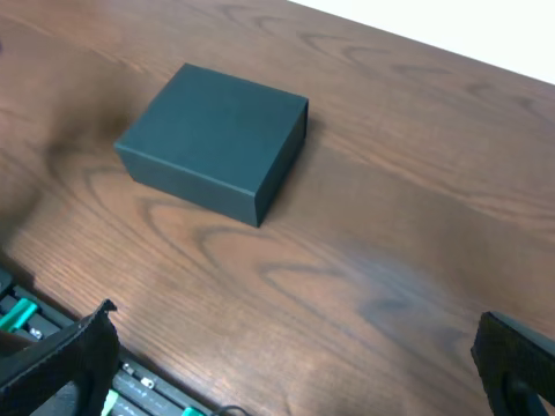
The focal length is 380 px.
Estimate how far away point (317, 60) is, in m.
0.706
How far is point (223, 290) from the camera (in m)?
0.466
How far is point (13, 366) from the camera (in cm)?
6.6
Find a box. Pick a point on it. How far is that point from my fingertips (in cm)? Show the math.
Where the fingertips would meet: pixel (291, 344), depth ≈ 9.5 cm
Box: pixel (212, 143), depth ≈ 48.2 cm
Ahead = object depth − fingertip depth = 48.2 − 9.5 = 38.7 cm
Right of the fingertips ≈ -10.3 cm
Down from the fingertips ≈ -11.5 cm
Total distance = √(ahead² + right² + down²) = √(38.7² + (-10.3)² + (-11.5)²) = 41.7 cm
